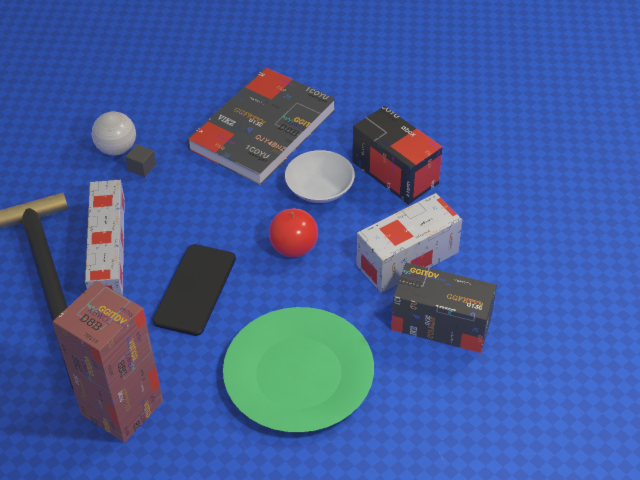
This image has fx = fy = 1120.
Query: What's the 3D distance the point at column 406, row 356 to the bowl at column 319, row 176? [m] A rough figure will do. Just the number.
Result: 0.3
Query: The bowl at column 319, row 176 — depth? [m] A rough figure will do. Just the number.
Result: 1.7
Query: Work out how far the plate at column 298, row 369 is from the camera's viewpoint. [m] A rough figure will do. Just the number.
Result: 1.5
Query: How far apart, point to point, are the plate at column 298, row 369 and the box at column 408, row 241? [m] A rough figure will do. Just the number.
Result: 0.2
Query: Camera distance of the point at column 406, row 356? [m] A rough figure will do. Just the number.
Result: 1.5
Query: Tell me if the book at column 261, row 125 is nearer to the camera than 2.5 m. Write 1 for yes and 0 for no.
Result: 1
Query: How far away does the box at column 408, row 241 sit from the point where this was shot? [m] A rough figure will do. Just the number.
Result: 1.5
